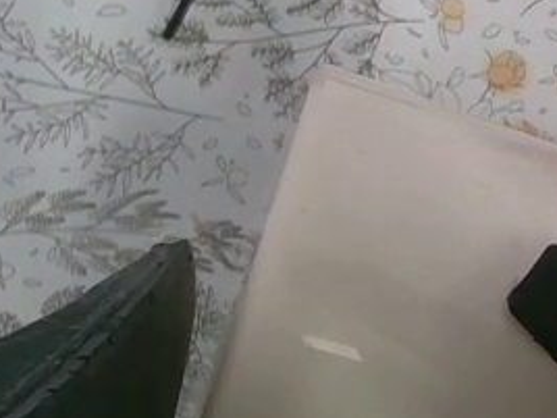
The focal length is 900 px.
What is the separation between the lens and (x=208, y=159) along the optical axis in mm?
383

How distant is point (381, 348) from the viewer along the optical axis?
138 mm

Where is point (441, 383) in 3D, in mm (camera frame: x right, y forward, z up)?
(25, 137, -27)

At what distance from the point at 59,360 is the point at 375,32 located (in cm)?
32.1

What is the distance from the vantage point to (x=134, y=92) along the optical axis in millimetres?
383

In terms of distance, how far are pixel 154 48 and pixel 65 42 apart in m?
0.036

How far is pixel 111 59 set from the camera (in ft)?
1.259

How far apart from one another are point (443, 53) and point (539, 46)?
4.7 cm

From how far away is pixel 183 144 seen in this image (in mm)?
382

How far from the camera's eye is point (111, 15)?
386mm

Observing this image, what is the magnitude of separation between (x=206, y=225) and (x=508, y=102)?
0.479 ft

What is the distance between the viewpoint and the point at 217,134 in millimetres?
384

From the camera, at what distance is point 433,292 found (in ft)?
0.468

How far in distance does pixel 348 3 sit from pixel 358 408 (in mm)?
292

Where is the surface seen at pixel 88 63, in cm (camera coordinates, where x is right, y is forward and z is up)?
(-7.7, 38.3, 6.1)

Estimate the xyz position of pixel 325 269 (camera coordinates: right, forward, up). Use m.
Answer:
(0.008, 0.141, -0.009)

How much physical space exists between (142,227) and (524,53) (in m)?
0.189

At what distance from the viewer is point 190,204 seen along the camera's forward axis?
1.245ft
